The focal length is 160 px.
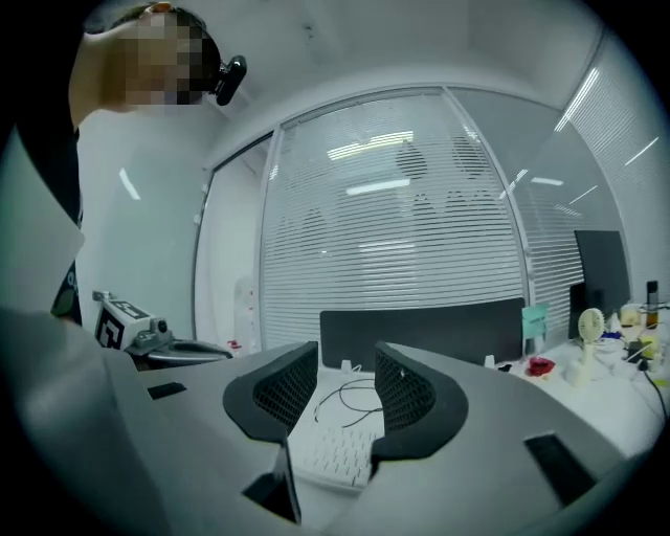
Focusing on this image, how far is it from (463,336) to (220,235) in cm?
203.9

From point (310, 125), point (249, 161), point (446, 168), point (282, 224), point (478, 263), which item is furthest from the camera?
point (249, 161)

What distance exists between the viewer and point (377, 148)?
28.65 inches

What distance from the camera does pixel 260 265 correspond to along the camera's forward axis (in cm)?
81.3

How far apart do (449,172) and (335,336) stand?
89.4 centimetres

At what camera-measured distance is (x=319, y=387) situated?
0.46m

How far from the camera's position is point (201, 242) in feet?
3.93

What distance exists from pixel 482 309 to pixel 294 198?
1.01 meters

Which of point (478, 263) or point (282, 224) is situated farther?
point (282, 224)

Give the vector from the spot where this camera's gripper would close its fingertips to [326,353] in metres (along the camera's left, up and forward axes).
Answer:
(0.050, -0.299, 0.487)

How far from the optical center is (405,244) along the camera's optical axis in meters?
0.62

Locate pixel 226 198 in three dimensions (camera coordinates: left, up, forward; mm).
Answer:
(1268, 763, 1465)

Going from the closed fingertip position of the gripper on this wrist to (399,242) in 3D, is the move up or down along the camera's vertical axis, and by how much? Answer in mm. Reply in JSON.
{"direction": "up", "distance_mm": 154}

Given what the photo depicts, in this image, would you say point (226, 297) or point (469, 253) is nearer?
point (469, 253)

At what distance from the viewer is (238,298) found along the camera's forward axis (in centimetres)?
152.9

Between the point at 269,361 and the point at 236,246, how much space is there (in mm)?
1926

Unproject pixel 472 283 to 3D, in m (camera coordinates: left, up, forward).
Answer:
(-0.517, -0.065, 0.510)

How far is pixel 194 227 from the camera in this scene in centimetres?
112.8

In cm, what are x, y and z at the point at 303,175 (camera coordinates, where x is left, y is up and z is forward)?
(21.9, 53.8, 84.4)

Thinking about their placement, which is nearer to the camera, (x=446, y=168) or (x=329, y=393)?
(x=329, y=393)

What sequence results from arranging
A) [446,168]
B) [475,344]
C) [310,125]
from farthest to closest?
1. [310,125]
2. [446,168]
3. [475,344]

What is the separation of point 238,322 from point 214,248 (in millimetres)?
825

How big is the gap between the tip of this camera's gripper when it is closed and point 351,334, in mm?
510

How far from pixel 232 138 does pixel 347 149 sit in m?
1.39

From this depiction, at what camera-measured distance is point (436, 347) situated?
18.44 inches

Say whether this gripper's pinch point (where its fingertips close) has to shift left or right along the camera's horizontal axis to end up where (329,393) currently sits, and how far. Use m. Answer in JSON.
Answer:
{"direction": "left", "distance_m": 0.028}

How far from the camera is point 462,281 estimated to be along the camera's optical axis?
526 millimetres
